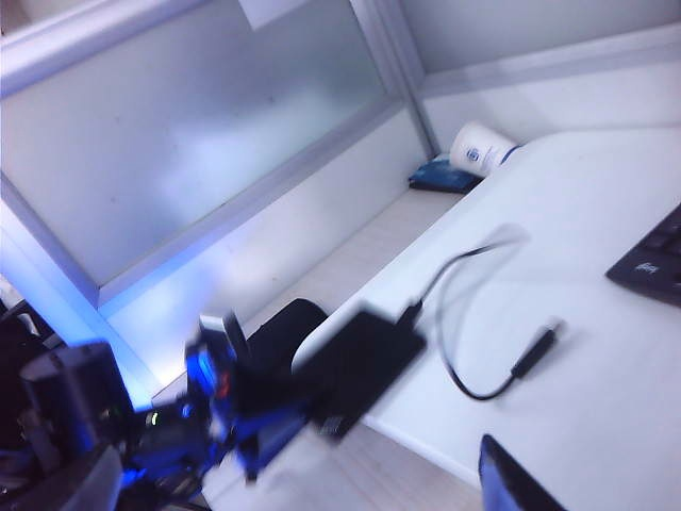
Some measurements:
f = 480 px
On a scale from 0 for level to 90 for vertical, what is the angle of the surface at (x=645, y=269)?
8 deg
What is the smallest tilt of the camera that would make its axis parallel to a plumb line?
64 deg
